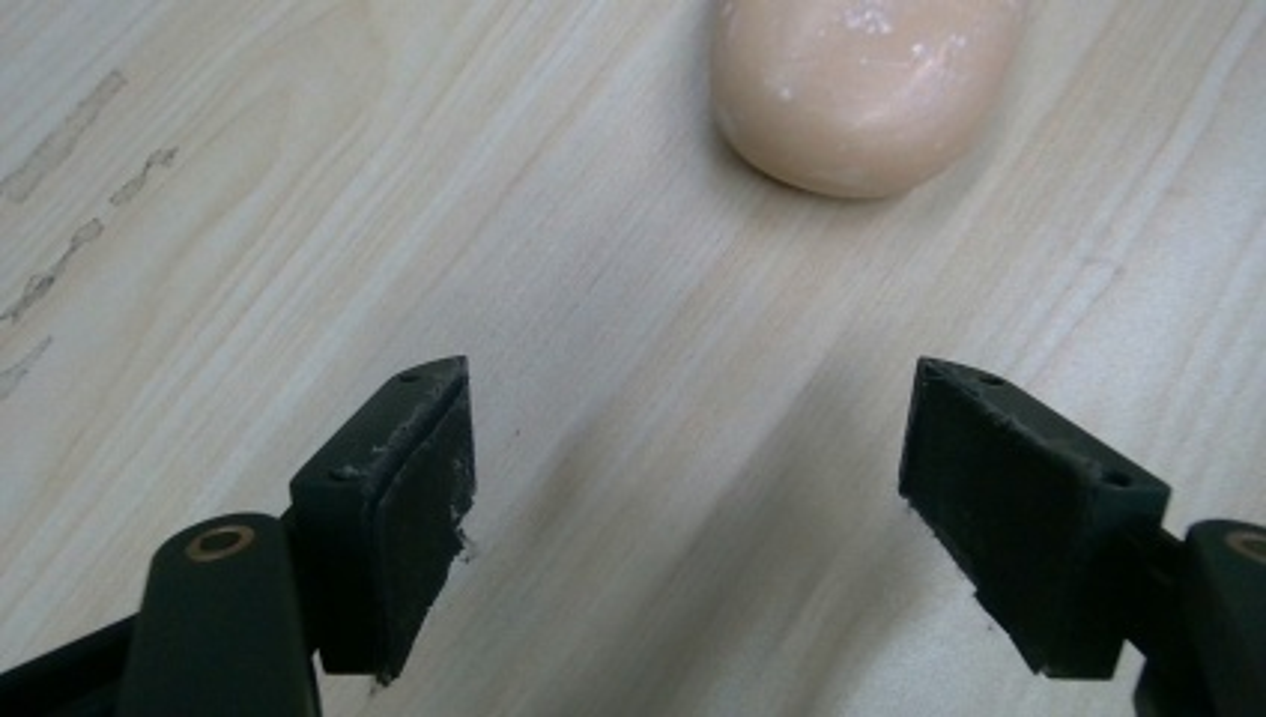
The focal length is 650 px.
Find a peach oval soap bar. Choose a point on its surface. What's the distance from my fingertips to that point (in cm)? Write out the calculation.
Where the fingertips would meet: at (688, 401), depth ≈ 11.4 cm
Peach oval soap bar: at (855, 82), depth ≈ 11.4 cm
Ahead = object depth - fingertip depth = 11.4 - 11.4 = 0.0 cm
Right of the fingertips ≈ 3.0 cm
Down from the fingertips ≈ -5.6 cm
Total distance = √(ahead² + right² + down²) = √(0.0² + 3.0² + (-5.6)²) = 6.4 cm
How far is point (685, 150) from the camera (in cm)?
14.1
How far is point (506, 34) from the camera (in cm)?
15.1
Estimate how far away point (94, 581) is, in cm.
13.3
